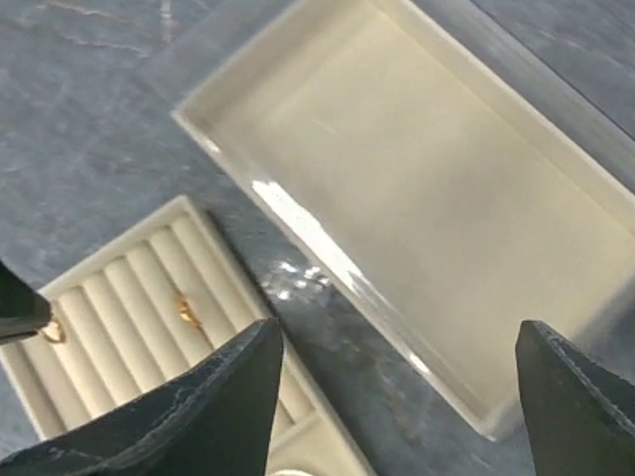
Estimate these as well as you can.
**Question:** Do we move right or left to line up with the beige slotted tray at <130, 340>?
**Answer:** Left!

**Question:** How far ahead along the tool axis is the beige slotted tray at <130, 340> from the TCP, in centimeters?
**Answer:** Approx. 11 cm.

